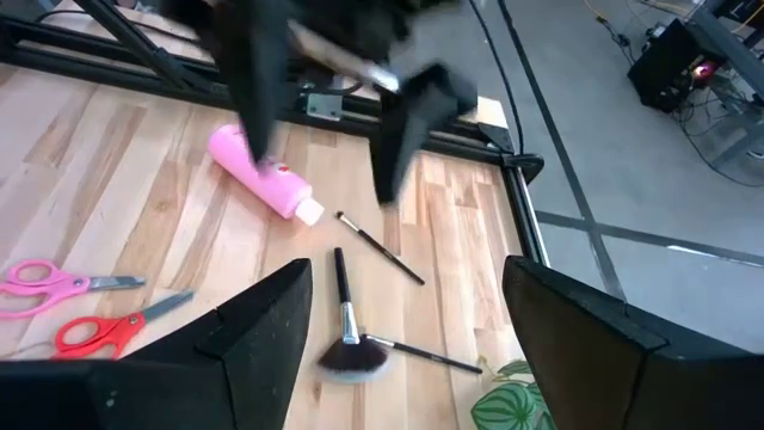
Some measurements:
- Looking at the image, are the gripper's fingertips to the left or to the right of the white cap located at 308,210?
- Right.
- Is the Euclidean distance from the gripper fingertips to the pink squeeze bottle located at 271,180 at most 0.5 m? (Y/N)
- Y.
